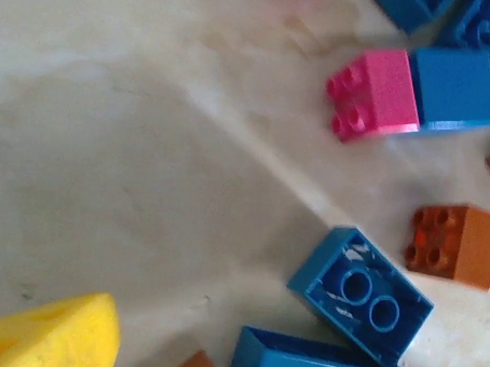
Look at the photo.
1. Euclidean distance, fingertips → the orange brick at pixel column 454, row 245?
~10 centimeters
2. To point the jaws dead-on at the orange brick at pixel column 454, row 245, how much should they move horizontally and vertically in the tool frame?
right by 6 centimeters, down by 3 centimeters
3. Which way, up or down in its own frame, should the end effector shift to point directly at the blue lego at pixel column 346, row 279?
down
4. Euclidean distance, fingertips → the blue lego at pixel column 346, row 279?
~7 centimeters
